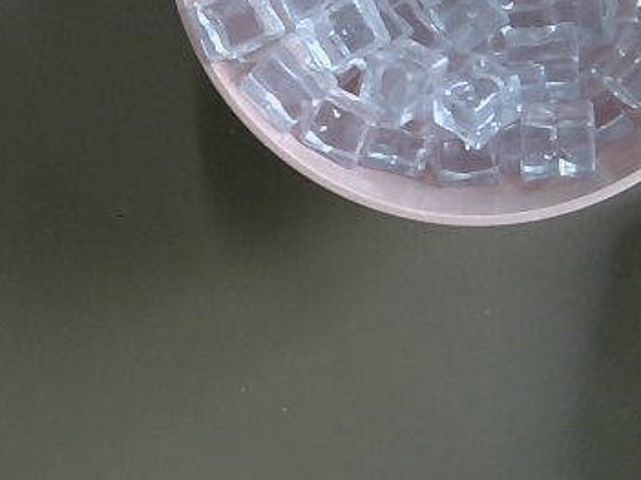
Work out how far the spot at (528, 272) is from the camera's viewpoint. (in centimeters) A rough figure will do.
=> 37 centimeters
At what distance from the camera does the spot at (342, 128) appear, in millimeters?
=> 303 millimeters
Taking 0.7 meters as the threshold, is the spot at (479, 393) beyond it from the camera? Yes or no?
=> no
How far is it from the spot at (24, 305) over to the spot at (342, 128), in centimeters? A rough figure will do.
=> 18 centimeters
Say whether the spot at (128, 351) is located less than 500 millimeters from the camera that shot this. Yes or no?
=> yes
